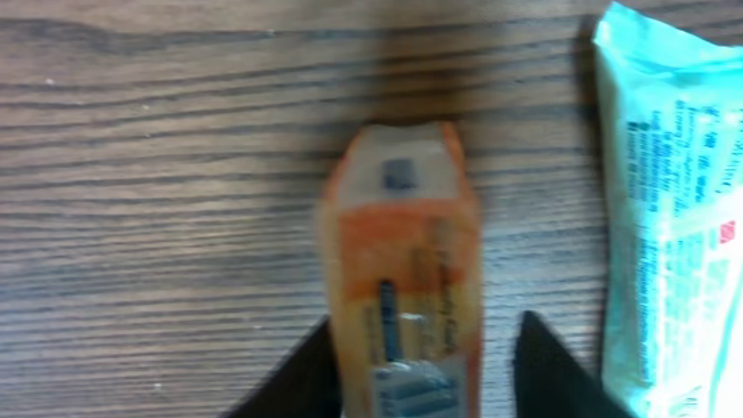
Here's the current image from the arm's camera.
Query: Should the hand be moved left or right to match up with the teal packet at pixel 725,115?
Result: Right
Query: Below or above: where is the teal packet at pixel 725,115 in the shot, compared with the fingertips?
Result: Above
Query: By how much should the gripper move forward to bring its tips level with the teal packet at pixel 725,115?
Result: Approx. 0.8cm
